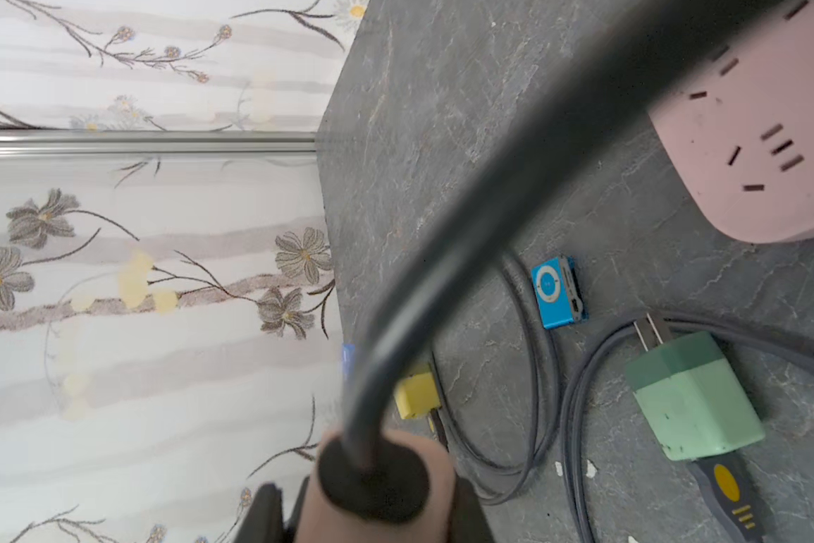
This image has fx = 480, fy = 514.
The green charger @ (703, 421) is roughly 42 mm across.
